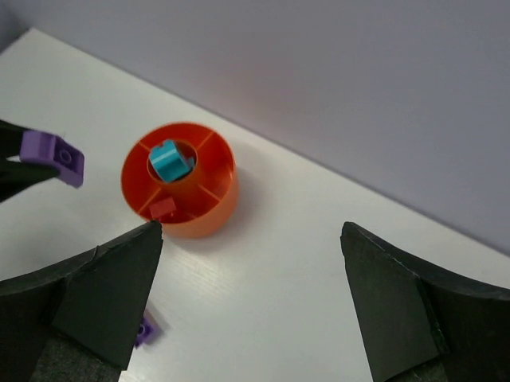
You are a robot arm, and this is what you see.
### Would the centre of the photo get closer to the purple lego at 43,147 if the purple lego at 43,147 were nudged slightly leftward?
no

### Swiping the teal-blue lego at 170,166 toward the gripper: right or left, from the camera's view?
right

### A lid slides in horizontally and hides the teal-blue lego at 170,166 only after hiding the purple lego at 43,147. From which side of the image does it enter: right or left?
left

